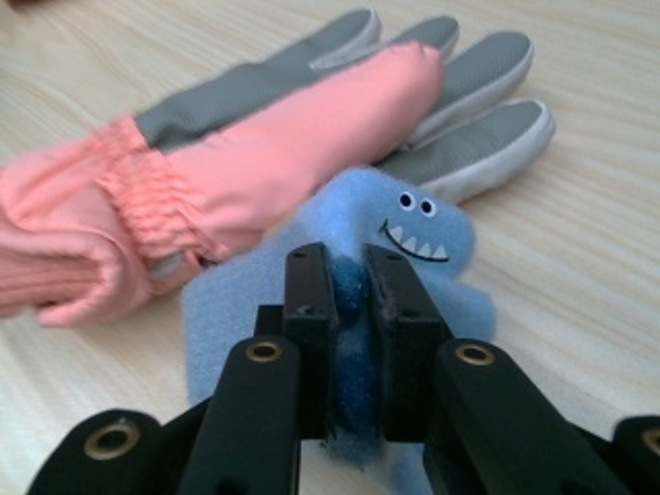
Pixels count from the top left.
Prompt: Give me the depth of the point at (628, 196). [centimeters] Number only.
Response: 17.8

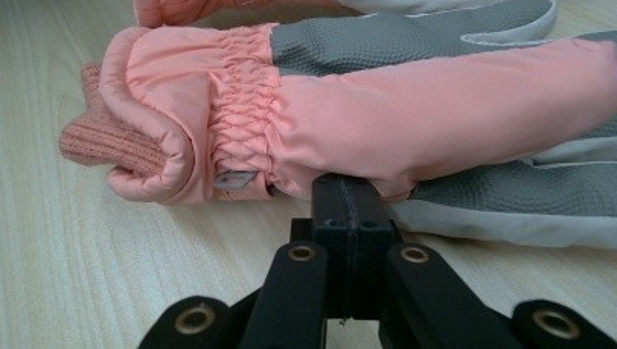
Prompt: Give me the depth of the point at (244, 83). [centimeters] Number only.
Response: 9.7

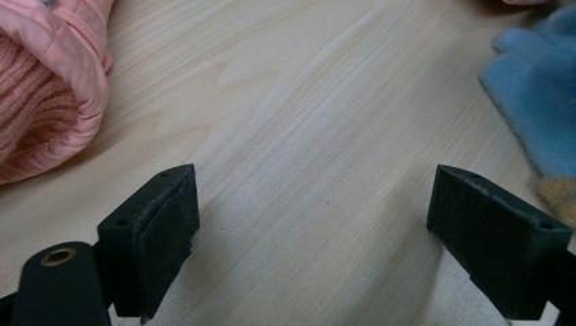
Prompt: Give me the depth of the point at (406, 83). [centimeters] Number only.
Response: 13.3

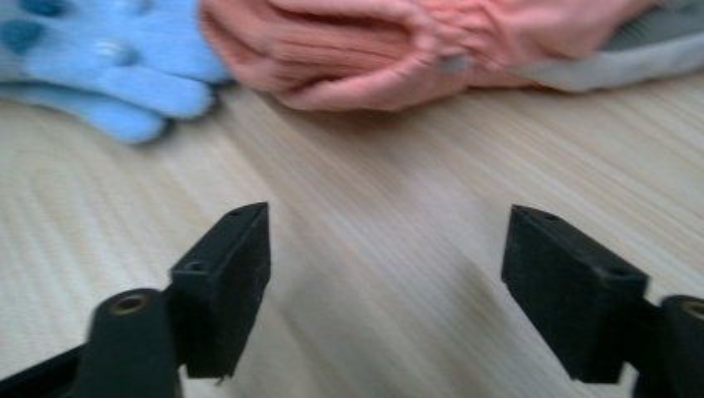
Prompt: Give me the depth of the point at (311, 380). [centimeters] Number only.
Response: 10.1

